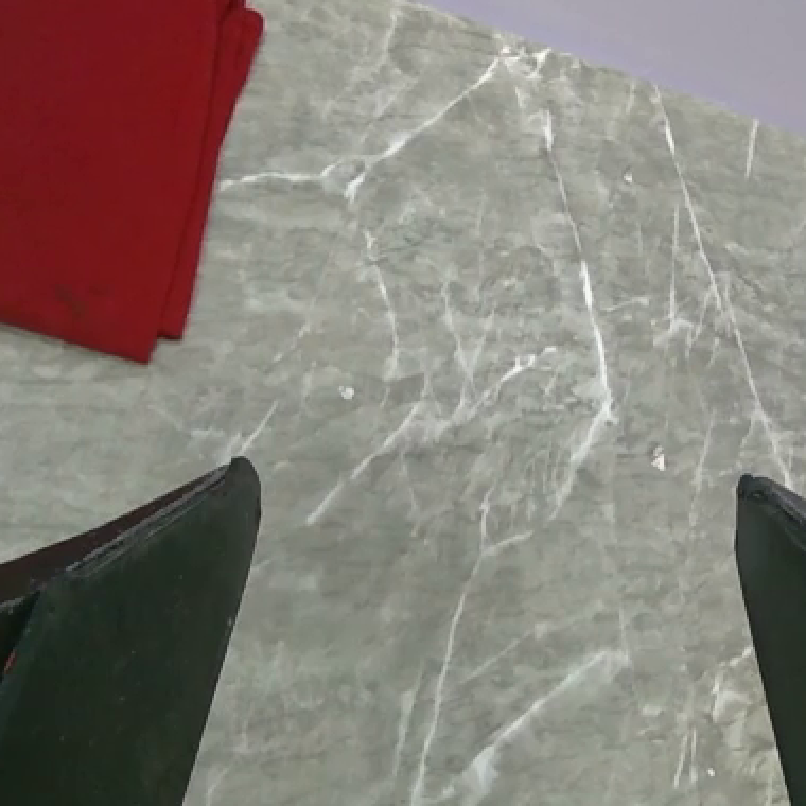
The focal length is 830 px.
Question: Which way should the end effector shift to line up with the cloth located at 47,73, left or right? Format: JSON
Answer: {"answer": "left"}

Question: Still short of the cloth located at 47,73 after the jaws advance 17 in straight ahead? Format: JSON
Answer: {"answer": false}

